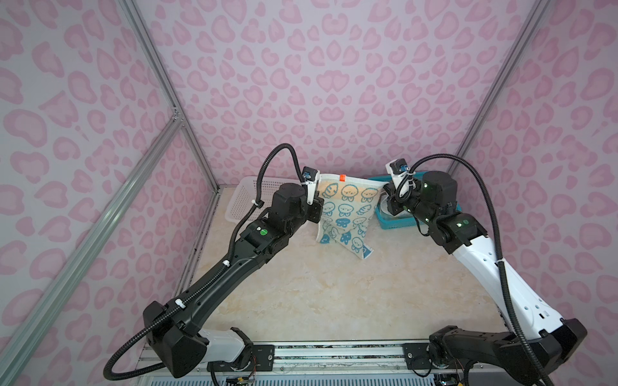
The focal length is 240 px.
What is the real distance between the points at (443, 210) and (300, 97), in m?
0.686
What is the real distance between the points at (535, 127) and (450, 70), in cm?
33.4
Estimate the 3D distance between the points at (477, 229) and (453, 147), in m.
0.752
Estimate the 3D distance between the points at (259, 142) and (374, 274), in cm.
74.1
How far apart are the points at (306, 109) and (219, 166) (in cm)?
52.4
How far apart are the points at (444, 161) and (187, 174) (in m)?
1.185
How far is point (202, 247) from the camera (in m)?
1.036
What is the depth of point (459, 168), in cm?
114.9
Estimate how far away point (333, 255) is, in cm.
97.3
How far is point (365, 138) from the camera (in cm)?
106.6
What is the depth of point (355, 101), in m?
0.944
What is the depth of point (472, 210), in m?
1.075
